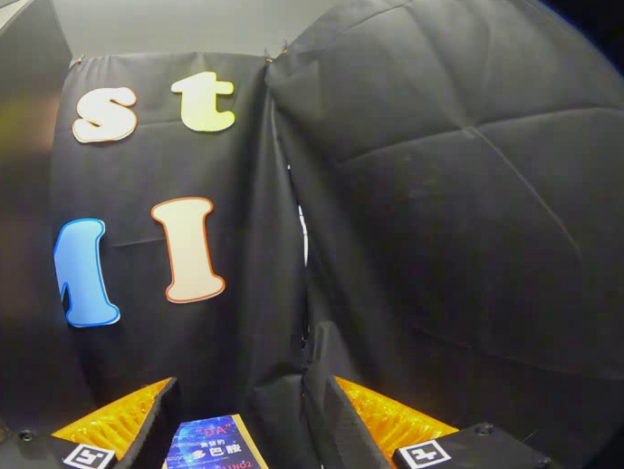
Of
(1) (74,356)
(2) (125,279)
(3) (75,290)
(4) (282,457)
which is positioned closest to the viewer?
(1) (74,356)

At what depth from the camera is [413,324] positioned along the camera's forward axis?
1.682ft

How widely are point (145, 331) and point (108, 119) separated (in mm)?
703

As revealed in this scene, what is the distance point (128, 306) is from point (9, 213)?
0.45m

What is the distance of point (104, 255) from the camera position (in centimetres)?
59.8

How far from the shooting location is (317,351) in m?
0.78

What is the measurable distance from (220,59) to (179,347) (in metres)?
1.11

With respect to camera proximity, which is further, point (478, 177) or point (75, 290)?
point (75, 290)

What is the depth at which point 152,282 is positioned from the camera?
670 millimetres

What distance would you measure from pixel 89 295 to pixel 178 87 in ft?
2.48

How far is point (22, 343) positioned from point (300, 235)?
2.407 ft

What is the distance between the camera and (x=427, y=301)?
0.48 m

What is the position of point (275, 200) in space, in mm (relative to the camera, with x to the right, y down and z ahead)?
(-105, -117, 851)

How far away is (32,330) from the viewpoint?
0.887 ft

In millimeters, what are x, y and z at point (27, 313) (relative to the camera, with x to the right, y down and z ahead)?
(-435, 130, 270)

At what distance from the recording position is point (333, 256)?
70.6 centimetres

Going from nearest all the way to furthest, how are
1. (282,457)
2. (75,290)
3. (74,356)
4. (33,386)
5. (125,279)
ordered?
(33,386) → (74,356) → (75,290) → (125,279) → (282,457)

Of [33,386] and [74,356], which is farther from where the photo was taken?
[74,356]

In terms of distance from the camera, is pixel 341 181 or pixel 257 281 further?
pixel 257 281

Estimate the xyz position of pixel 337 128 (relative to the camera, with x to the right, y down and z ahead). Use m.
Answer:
(0.066, -0.270, 0.617)

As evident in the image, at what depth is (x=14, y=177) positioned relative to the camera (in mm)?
262

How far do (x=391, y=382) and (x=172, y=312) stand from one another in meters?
0.60

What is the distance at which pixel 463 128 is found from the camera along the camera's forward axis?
37.2 cm
